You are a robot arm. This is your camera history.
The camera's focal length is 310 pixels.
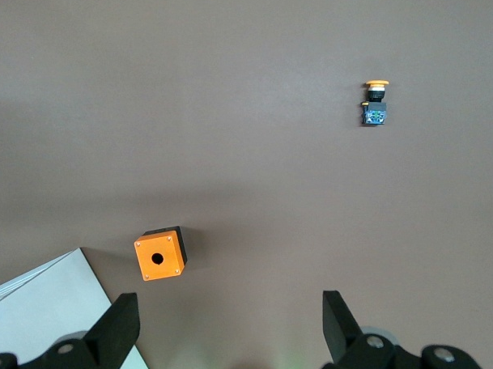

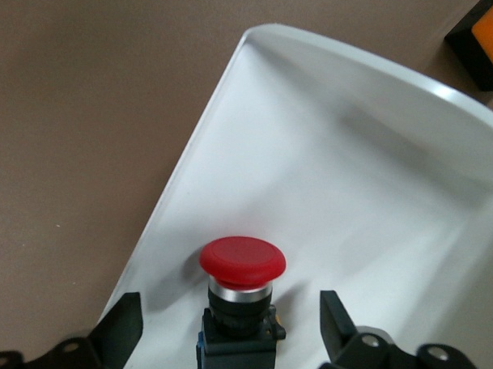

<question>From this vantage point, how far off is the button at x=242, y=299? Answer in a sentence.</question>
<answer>It's about 5.5 inches away.</answer>
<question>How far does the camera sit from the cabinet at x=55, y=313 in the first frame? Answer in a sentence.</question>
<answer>The depth is 20.2 inches.</answer>
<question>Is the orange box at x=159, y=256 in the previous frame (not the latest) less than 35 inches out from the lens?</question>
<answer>Yes</answer>
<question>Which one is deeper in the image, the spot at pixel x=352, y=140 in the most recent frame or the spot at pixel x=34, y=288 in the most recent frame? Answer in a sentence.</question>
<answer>The spot at pixel x=34, y=288 in the most recent frame is more distant.</answer>
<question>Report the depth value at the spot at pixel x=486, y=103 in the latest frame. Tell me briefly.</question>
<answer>12.8 inches, roughly.</answer>
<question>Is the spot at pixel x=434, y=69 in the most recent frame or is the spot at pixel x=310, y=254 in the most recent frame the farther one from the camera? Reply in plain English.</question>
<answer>Probably the spot at pixel x=434, y=69 in the most recent frame.</answer>
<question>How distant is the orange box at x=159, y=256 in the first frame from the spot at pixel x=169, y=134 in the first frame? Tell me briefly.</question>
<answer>Roughly 9.1 inches in a straight line.</answer>
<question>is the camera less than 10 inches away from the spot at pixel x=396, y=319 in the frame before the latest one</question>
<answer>No</answer>
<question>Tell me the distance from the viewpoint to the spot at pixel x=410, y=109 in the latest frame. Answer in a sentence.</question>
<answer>The camera is 4.9 inches from the spot at pixel x=410, y=109 in the latest frame.</answer>
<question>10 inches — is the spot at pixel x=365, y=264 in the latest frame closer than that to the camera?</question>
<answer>Yes</answer>
